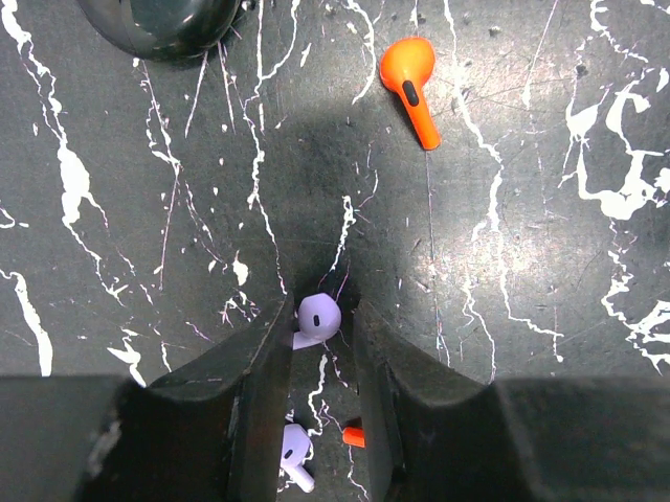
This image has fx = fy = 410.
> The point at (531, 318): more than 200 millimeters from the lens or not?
Nope.
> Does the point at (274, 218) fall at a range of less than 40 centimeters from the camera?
Yep.
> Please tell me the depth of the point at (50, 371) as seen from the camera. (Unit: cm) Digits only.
17.2
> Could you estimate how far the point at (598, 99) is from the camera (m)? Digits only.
0.126
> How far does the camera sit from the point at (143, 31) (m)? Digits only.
0.115
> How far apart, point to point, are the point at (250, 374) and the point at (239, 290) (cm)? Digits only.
7.9
